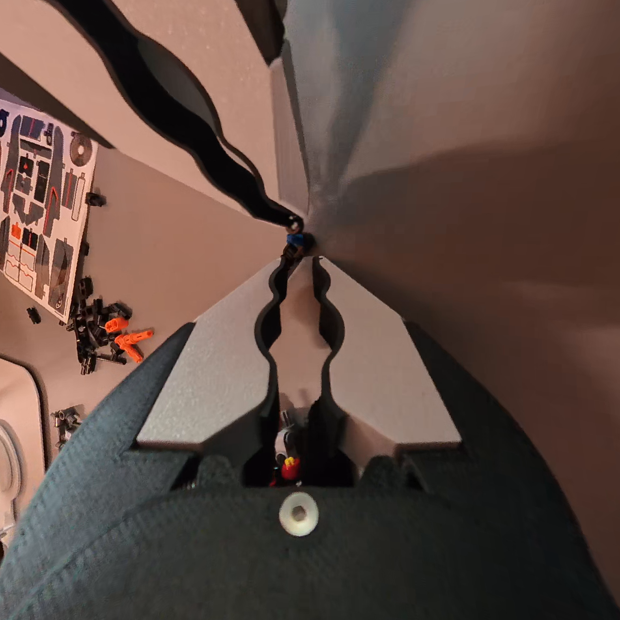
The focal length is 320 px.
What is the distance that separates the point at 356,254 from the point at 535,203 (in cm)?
6.8

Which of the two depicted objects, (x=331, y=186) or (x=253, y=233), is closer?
(x=331, y=186)

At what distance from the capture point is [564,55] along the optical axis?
103 mm

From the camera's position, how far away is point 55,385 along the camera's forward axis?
284 mm

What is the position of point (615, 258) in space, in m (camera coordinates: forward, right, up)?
(0.106, 0.100, 0.017)

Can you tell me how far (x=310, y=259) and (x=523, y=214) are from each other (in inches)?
3.42

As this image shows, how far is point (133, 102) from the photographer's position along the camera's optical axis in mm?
84

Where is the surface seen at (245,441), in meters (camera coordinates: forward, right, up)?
(0.071, -0.014, -0.028)

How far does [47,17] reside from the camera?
6.7 cm

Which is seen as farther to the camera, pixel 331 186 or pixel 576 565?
pixel 331 186

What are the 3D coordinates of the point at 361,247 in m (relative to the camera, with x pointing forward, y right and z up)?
(0.143, 0.023, 0.029)

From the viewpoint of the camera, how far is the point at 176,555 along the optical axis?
46mm

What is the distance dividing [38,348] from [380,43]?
13.91 inches

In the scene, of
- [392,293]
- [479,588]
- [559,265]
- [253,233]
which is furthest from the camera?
[253,233]

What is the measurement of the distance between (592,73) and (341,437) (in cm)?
13.7

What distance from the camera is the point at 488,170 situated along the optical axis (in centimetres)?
11.7

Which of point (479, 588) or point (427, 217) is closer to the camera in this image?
point (479, 588)

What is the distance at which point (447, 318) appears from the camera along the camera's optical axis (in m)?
0.132

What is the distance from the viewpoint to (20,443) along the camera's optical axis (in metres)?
0.323

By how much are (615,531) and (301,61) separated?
22.3cm

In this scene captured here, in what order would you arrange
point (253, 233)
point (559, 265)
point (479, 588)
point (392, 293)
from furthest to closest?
point (253, 233) > point (392, 293) > point (559, 265) > point (479, 588)

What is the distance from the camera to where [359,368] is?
0.264ft

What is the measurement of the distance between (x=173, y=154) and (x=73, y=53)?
0.031 metres
